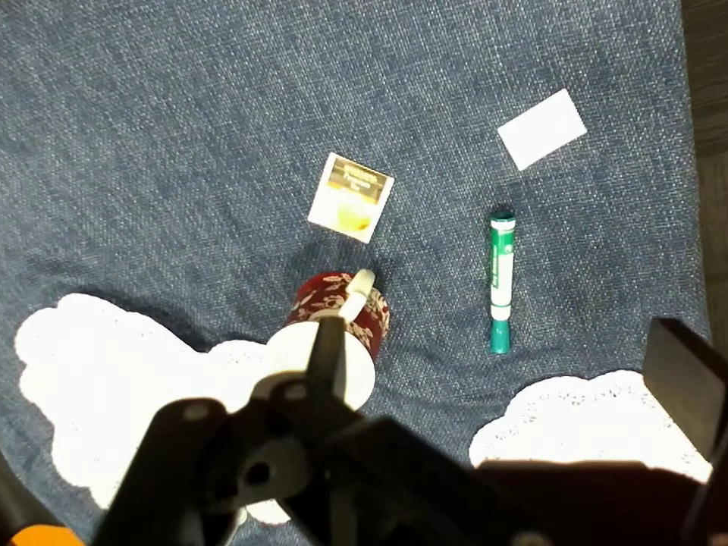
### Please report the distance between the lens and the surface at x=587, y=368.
20.1 inches.

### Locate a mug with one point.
x=378, y=322

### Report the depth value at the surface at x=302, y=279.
20.1 inches.

